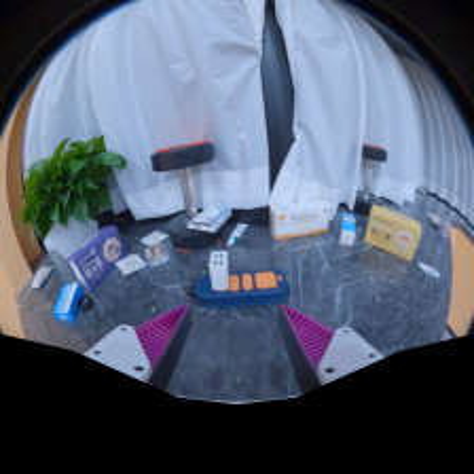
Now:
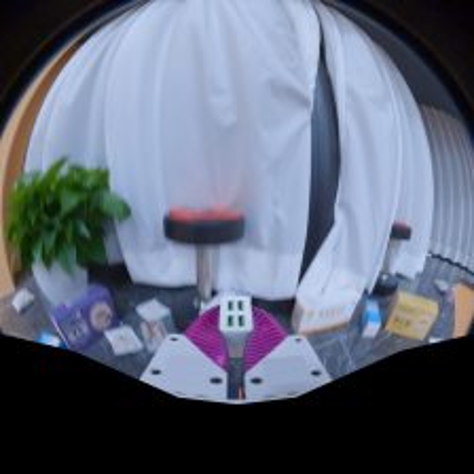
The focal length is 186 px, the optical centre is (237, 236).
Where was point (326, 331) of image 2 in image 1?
[302, 237]
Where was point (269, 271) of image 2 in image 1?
[243, 186]
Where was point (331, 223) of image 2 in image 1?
[291, 141]
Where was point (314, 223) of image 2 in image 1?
[275, 142]
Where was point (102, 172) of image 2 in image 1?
[98, 139]
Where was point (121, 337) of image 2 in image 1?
[129, 262]
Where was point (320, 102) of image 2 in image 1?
[270, 49]
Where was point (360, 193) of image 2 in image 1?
[316, 114]
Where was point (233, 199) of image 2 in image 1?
[204, 133]
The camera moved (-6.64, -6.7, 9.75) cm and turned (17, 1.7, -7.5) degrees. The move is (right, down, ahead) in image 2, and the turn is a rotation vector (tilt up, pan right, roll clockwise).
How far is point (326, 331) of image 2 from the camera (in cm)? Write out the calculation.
Same point in image 1: (302, 237)
Lens distortion: too large to triangulate
Estimated depth: about 37.8 cm
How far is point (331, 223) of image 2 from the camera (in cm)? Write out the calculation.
Same point in image 1: (291, 141)
Lens distortion: too large to triangulate
Estimated depth: about 40.2 cm
